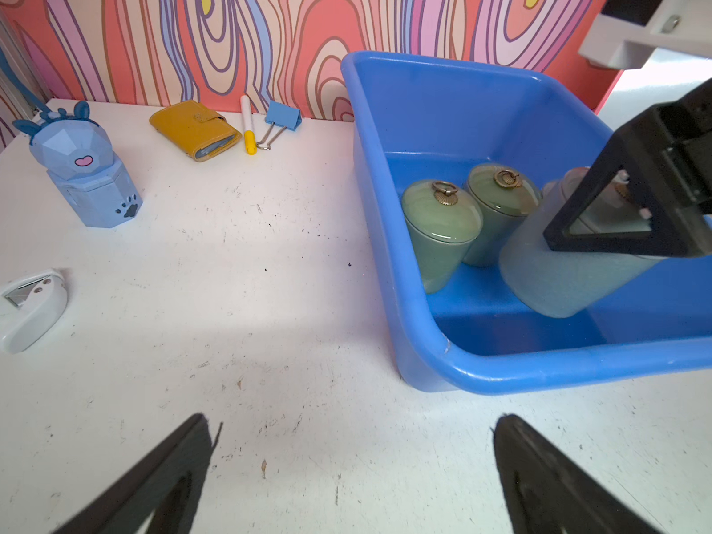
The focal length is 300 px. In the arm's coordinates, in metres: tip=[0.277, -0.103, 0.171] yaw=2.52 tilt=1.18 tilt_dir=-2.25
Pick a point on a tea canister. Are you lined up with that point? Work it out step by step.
Tea canister: pixel (560, 278)
Where the gripper would land if lowered straight down: (319, 488)
Gap right in the image ≈ 0.167 m
Gap up in the image ≈ 0.115 m
Image right, in the arm's axes = (cos(yaw), sin(yaw)) = (cos(2.52), sin(2.52)) = (-0.813, 0.582)
Image up, in the arm's axes = (-sin(yaw), cos(yaw)) = (-0.582, -0.813)
Move = gap right × image right + gap up × image up = 0.167 × (-0.813, 0.582) + 0.115 × (-0.582, -0.813) = (-0.203, 0.004) m
Target = tip + move = (0.277, -0.103) + (-0.203, 0.004) = (0.074, -0.099) m
Length of the move = √((-0.203)² + 0.004²) = 0.203 m
Lined up (within 0.02 m)? 0.203 ≥ 0.02, so no
